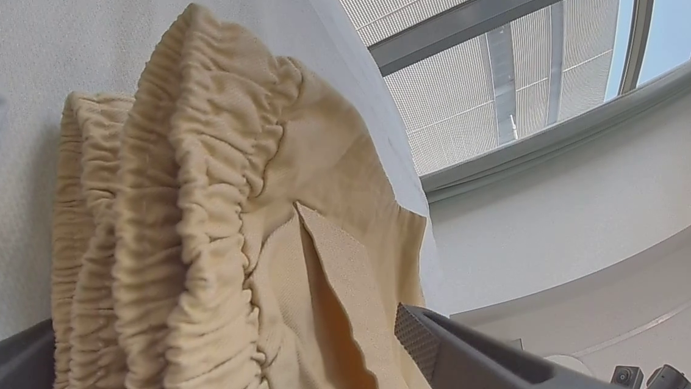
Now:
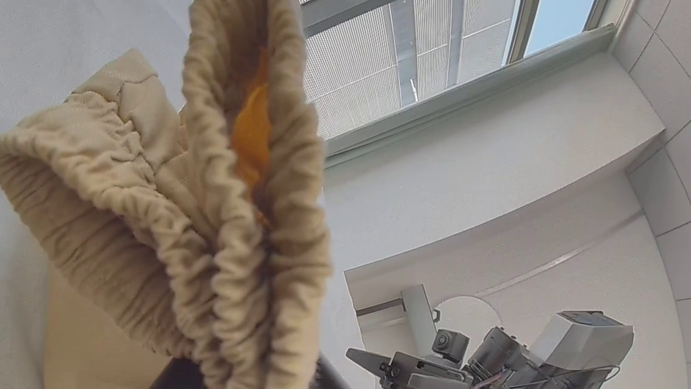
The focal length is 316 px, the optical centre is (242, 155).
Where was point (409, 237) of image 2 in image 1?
[514, 284]
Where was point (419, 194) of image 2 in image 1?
[527, 237]
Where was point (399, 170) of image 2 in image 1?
[507, 209]
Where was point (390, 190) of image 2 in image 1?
[496, 231]
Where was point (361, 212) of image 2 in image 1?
[464, 253]
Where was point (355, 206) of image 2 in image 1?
[458, 246]
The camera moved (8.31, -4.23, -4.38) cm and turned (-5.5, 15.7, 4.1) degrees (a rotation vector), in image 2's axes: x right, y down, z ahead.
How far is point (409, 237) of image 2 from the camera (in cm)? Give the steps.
Same point in image 1: (514, 284)
Lens distortion: too large to triangulate
Depth ≈ 184.6 cm
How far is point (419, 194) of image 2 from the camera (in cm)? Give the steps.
Same point in image 1: (527, 237)
Lens distortion: too large to triangulate
Depth ≈ 189.9 cm
